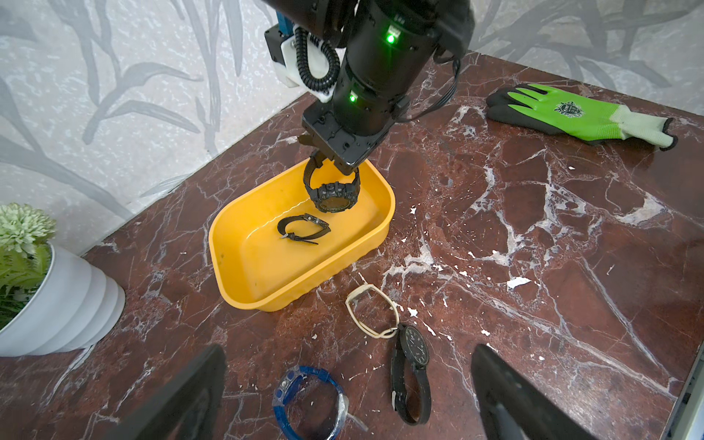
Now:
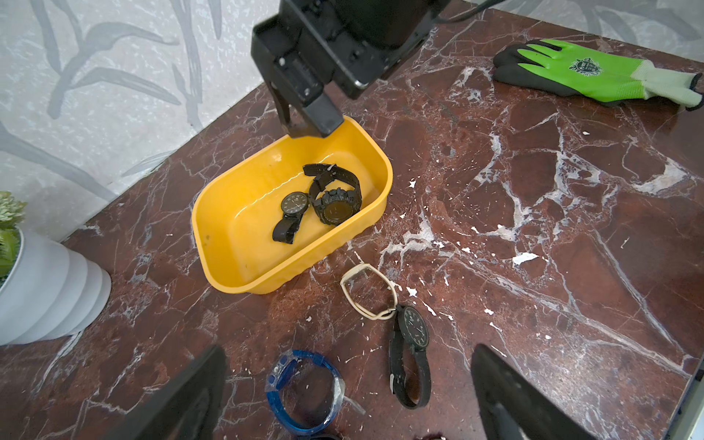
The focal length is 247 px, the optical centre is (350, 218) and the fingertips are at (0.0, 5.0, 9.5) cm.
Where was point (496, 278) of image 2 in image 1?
[492, 301]
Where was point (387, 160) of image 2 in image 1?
[389, 188]
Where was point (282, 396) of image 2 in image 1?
[287, 412]
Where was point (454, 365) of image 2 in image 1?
[453, 384]
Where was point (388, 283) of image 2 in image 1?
[391, 303]
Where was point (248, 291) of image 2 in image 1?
[258, 308]
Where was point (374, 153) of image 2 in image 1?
[377, 181]
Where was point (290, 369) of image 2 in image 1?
[296, 385]
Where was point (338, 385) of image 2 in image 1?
[342, 401]
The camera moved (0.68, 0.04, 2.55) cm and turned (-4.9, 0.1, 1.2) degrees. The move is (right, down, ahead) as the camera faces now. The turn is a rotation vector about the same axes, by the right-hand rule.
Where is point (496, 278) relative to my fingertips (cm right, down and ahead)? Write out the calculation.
Same point in image 1: (492, 301)
Lens distortion: small
Corrected for the turn = (492, 301) rotated by (4.9, -0.1, -1.2) degrees = (489, 275)
Shift in x = 489 − 496 = -7 px, too small to triangulate
Estimated depth ≈ 28.1 cm
Right of the camera ≈ 16.6 cm
Down from the camera ≈ 6.4 cm
Offset = (right, down, depth) − fingertips = (16.6, 6.4, 28.1) − (0.0, 5.0, 9.5) = (16.6, 1.4, 18.6) cm
Is that point where the fingertips would close? no
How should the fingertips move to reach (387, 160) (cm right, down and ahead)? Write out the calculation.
Same point in image 1: (389, 188)
Lens distortion: small
Corrected for the turn = (389, 188) rotated by (4.9, -0.1, -1.2) degrees = (388, 165)
Shift in y = 165 − 160 = 5 px, too small to triangulate
Estimated depth ≈ 29.8 cm
Right of the camera ≈ 4.4 cm
Down from the camera ≈ -6.6 cm
Offset = (right, down, depth) − fingertips = (4.4, -6.6, 29.8) − (0.0, 5.0, 9.5) = (4.4, -11.6, 20.3) cm
Is that point where the fingertips would close? no
